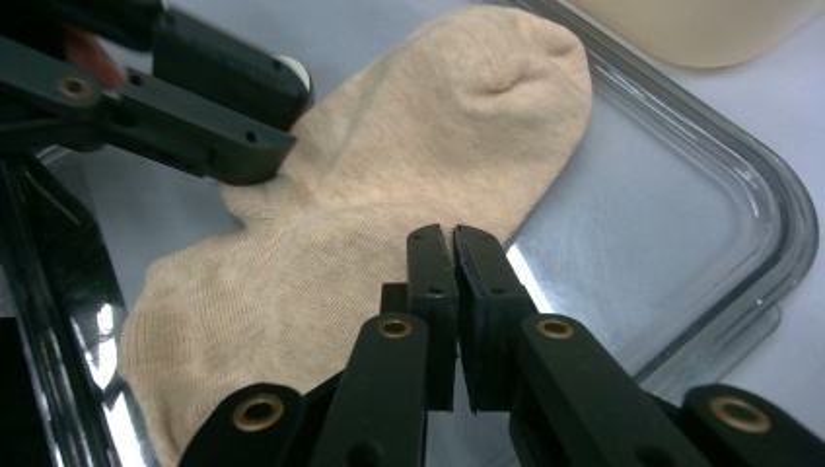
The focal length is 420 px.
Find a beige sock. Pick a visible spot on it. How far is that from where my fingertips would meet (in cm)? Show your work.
Where the fingertips would meet: pixel (444, 258), depth ≈ 11.2 cm
Beige sock: pixel (436, 143), depth ≈ 10.3 cm
Forward = object depth - fingertip depth = 10.3 - 11.2 = -0.9 cm
Right of the fingertips ≈ -0.3 cm
Down from the fingertips ≈ -2.8 cm
Straight-line distance = √(forward² + right² + down²) = √((-0.9)² + (-0.3)² + (-2.8)²) = 3.0 cm
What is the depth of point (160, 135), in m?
0.102
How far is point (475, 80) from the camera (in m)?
0.097
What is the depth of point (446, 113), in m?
0.100
